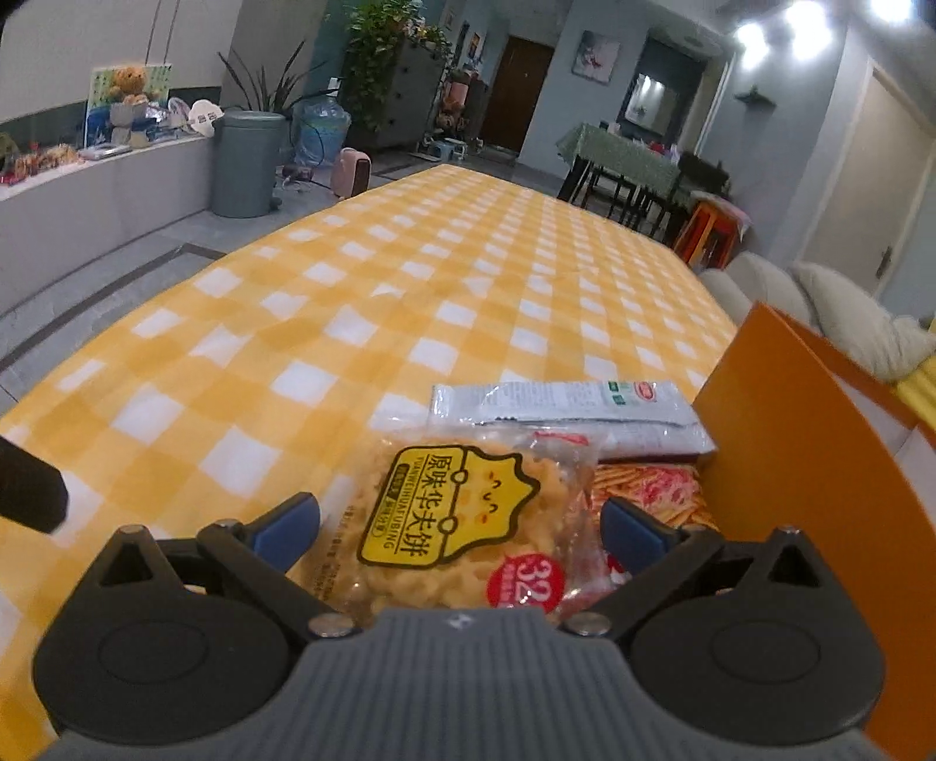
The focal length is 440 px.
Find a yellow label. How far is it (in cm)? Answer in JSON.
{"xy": [463, 521], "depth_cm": 12.9}
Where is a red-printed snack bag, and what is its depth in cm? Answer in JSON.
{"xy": [656, 492], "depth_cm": 16.3}
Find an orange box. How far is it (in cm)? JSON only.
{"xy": [814, 469], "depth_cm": 11.6}
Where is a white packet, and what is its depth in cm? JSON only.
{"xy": [562, 401], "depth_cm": 21.5}
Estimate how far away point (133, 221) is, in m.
1.048
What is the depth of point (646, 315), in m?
0.453
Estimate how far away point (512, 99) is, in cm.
441.5
